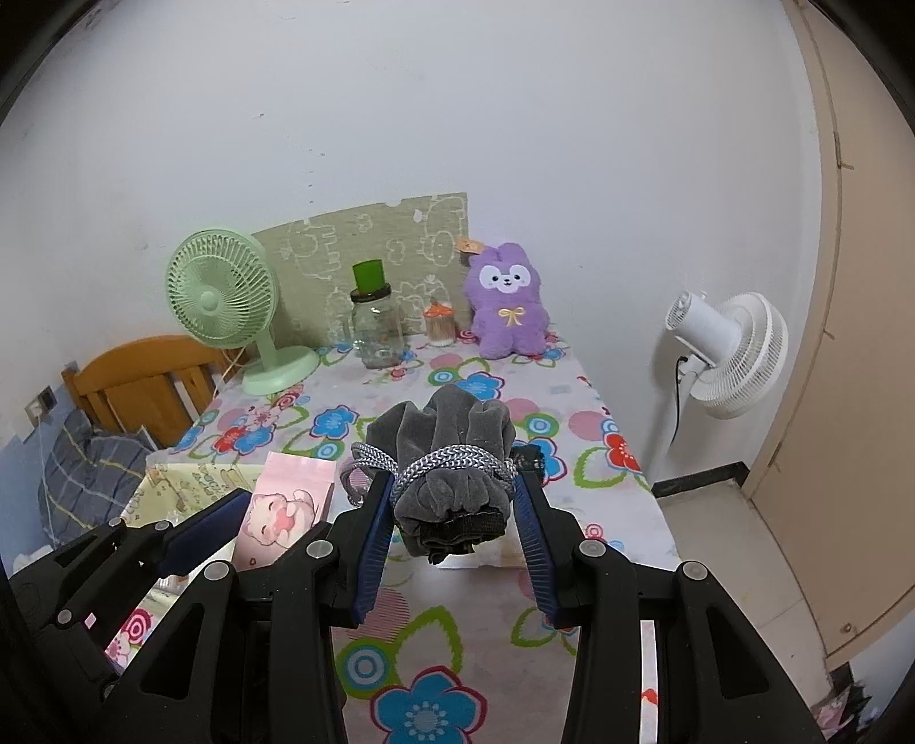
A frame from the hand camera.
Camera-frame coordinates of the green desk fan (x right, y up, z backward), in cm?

(-36.0, 16.8, -43.8)

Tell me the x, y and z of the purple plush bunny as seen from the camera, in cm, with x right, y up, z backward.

(8.6, 19.0, -59.4)

